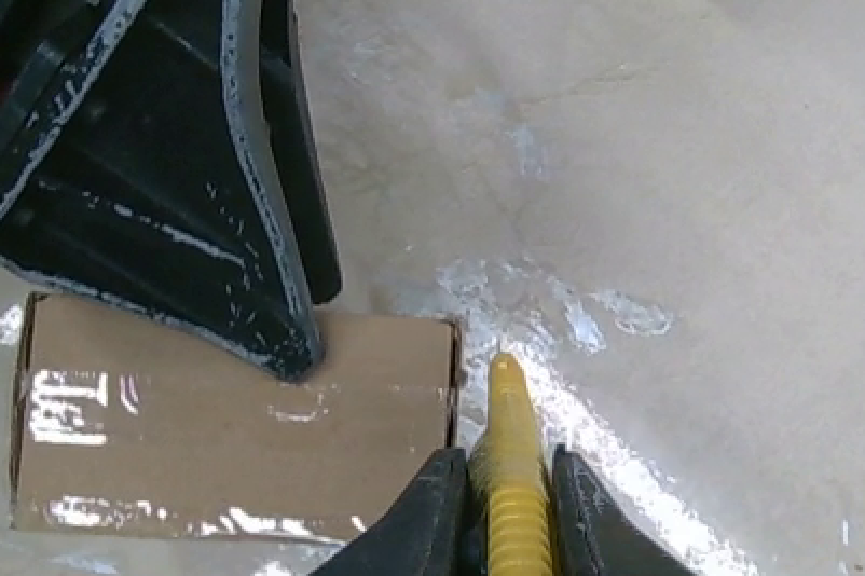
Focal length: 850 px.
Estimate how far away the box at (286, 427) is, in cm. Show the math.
Real span: about 11.0 cm
Edges: (15, 410), (450, 438)
Apparent span = sqrt((450 - 15)^2 + (438 - 410)^2) = 436 px
Distance from the camera = focal length * real span / apparent span = 850 * 11.0 / 436 = 21.4 cm
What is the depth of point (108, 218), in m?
0.181
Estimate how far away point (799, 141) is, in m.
0.338
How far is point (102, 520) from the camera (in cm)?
21.1
